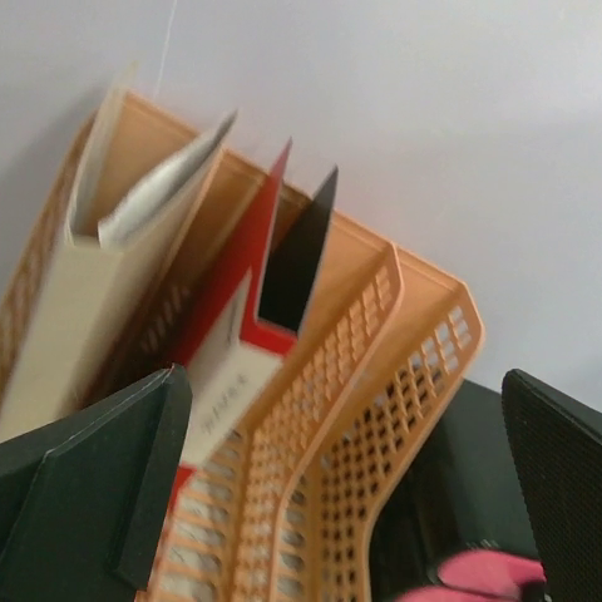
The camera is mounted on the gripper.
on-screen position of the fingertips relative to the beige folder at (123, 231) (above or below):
Below
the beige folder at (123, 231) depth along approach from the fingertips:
8 cm
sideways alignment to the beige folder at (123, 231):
Left: 9 cm
